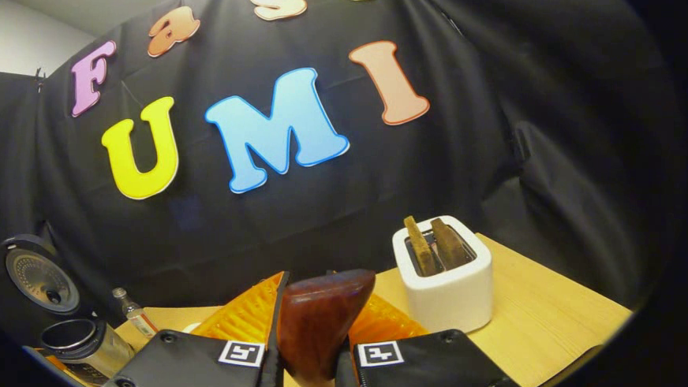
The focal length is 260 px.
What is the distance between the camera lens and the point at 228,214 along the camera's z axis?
2.025 ft

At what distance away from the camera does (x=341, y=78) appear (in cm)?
63.8

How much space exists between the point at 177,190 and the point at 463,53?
996 millimetres

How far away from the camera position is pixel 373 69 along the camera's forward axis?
649 millimetres

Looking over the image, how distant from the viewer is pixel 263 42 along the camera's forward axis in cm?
59.9

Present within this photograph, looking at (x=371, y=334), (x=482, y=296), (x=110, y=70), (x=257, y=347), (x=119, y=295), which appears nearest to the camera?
(x=257, y=347)

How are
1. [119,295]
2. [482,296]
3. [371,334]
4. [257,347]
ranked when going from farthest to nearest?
[119,295], [482,296], [371,334], [257,347]

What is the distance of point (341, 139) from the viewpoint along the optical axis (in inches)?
25.34

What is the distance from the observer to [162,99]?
55.8cm

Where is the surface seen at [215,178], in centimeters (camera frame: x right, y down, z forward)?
(-33.7, -4.0, 60.5)

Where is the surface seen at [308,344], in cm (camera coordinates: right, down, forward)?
(-1.0, 5.8, 7.1)

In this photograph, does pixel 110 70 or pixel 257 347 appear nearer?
pixel 257 347

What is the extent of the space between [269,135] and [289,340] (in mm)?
617

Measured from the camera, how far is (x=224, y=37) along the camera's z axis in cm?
57.7

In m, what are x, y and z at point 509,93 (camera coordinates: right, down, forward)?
(0.527, -0.324, 0.602)

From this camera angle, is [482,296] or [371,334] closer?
[371,334]

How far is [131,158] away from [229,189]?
350 millimetres

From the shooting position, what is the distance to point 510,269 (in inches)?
16.45

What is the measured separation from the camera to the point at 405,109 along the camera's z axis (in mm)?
667

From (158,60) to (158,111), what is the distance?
0.22 meters

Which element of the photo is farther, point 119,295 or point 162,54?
point 162,54

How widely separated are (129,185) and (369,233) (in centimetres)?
72.4

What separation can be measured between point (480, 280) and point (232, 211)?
58.6 centimetres
